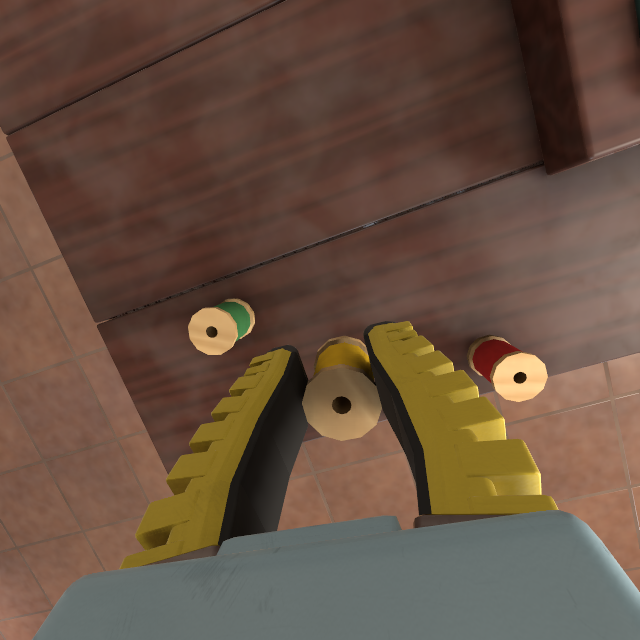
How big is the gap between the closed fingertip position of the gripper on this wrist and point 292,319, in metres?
0.11

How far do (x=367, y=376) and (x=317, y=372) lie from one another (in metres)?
0.02

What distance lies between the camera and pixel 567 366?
0.23 metres

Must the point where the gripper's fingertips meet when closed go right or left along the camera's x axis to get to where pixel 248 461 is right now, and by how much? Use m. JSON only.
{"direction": "left", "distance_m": 0.026}

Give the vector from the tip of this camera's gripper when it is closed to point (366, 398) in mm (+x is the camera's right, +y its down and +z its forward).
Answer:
(11, 10, -14)

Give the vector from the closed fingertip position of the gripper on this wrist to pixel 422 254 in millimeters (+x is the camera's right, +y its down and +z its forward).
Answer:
(66, -68, 88)

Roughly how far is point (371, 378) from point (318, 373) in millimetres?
21

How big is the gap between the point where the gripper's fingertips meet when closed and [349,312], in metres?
0.11

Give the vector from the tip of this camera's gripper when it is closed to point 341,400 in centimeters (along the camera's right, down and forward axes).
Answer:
(0.2, 1.4, 0.0)

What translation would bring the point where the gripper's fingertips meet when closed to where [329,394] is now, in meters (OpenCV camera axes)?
(-0.004, 0.008, -0.013)

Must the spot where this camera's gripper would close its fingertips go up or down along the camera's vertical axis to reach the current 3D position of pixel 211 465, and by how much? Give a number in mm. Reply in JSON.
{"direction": "down", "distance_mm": 17}

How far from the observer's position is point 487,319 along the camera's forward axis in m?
0.23

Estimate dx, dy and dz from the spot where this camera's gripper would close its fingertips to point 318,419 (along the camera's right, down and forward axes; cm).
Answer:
(-0.8, 1.9, -1.0)

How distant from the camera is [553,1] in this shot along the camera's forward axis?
0.16m

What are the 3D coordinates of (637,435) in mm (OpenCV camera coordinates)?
(1032, 375, 1034)

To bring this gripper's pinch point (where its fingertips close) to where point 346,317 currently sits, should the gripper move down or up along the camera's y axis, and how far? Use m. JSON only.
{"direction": "up", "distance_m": 0.023}

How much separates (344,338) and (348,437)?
5.0cm

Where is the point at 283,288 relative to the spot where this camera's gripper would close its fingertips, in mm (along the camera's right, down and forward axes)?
(-35, -45, 102)

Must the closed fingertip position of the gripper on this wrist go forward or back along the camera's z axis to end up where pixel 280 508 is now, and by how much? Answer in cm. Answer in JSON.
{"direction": "back", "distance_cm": 4.2}

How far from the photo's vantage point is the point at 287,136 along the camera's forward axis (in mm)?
218
